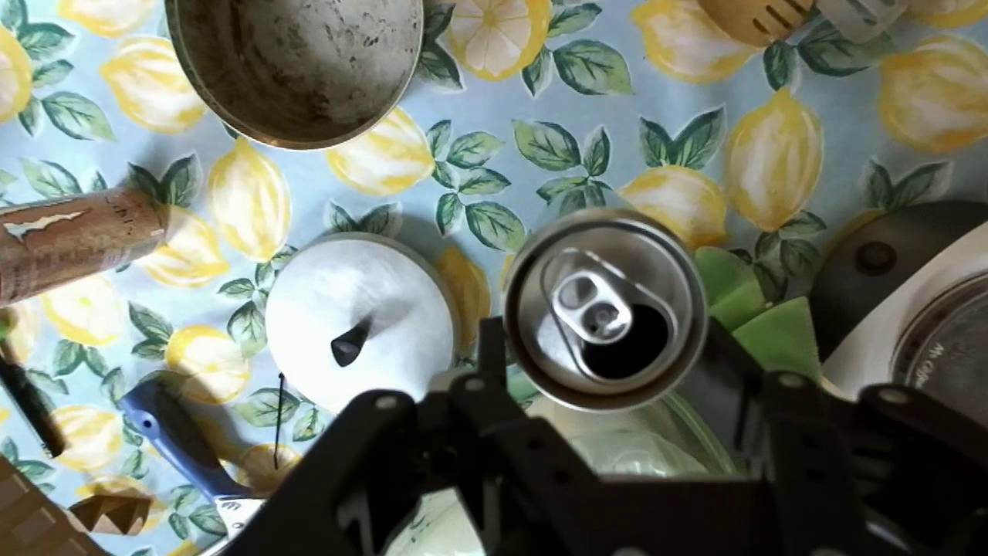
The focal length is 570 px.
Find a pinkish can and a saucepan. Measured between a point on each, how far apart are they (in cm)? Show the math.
Pinkish can: pixel (77, 244), depth ≈ 37.2 cm
Saucepan: pixel (301, 61), depth ≈ 40.6 cm
Difference across the image ≈ 19.0 cm
Depth difference = 40.6 − 37.2 = 3.4 cm
Straight-line distance = √(difference across the image² + depth difference²) = √(19.0² + 3.4²) = 19.3 cm
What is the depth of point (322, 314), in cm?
43.5
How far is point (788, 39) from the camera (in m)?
0.371
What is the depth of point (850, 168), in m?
0.389
